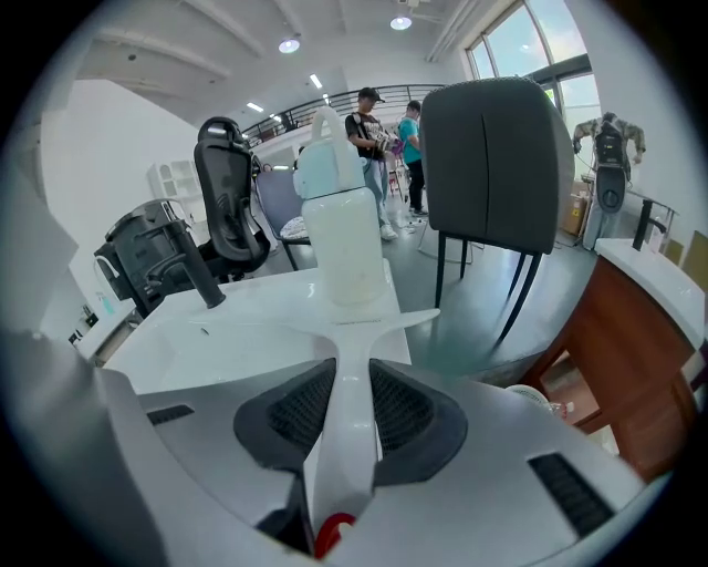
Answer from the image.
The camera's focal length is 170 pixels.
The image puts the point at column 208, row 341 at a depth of 25.5 centimetres.
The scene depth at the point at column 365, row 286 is 19.5 centimetres.
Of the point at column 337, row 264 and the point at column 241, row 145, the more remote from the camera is the point at column 241, row 145.
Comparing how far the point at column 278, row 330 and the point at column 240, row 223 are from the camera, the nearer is the point at column 278, row 330.
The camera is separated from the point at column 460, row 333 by 65.5 centimetres.
